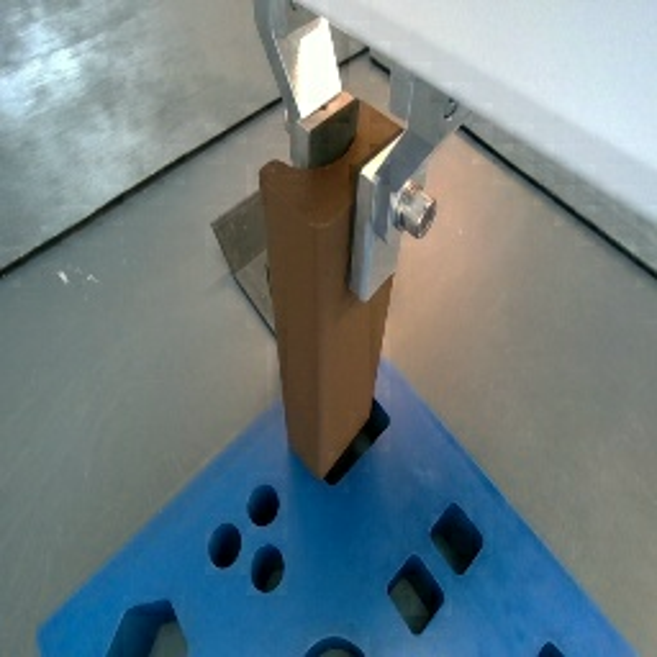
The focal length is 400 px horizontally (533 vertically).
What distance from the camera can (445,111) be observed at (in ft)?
0.310

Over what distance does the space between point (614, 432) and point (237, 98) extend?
45.5 centimetres

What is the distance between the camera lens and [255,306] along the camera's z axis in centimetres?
35.8

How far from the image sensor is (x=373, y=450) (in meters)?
0.244

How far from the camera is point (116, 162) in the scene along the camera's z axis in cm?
42.7

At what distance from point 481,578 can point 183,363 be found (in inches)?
9.85

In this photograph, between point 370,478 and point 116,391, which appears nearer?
point 370,478

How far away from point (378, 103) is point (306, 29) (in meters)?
0.408

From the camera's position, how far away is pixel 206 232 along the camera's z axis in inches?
16.04

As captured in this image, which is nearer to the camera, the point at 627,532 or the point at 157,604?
the point at 157,604

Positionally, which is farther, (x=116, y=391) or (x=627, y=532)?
(x=116, y=391)

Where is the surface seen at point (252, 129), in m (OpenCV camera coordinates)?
(-0.082, -0.183, 0.483)

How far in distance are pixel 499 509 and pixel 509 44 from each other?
0.676 feet

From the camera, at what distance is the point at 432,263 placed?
1.227 feet

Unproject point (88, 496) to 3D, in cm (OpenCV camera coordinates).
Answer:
(-16.9, 9.1, 29.1)

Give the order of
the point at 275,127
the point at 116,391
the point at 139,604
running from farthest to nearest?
the point at 275,127
the point at 116,391
the point at 139,604

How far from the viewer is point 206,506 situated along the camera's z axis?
234 mm

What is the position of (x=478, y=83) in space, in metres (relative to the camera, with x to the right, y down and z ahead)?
(0.028, -0.033, 0.070)

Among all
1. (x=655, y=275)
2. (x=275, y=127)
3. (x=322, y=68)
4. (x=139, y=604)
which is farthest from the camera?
(x=275, y=127)

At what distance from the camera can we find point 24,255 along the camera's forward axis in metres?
0.406

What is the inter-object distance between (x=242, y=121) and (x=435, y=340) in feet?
1.039

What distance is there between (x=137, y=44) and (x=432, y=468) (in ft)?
1.371

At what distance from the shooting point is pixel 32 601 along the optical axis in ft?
0.857
